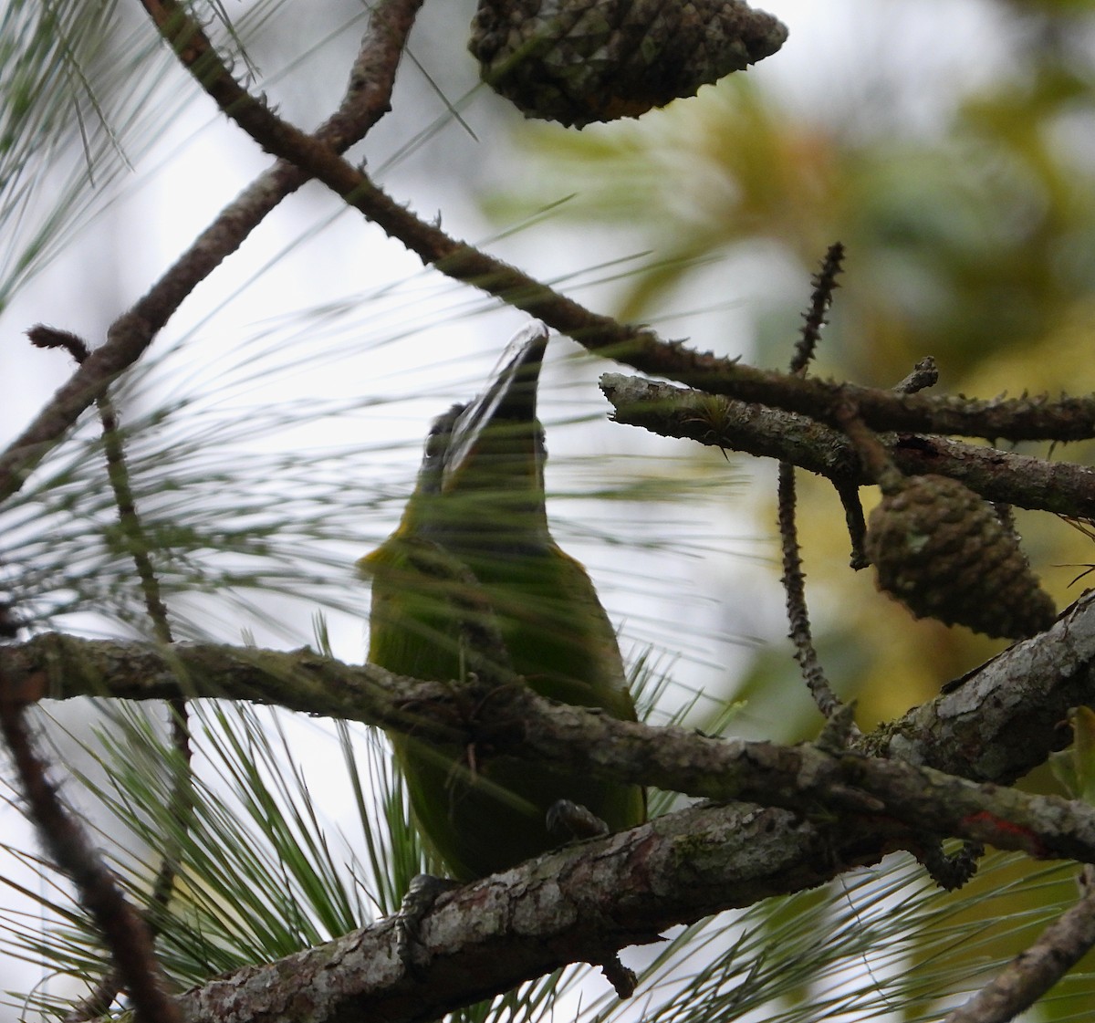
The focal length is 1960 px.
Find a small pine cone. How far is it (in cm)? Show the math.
Location: (954, 558)
Endpoints: (881, 502), (1044, 629)
Size in the image = sqrt((1044 - 881)**2 + (629 - 502)**2) = 207 px
Real size ~ 5.1 cm
Depth = focal length * real size / size in the image = 1960 * 5.1 / 207 = 48.3 cm
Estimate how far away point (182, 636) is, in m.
0.505
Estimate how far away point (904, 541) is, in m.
0.481
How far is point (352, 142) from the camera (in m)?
0.555
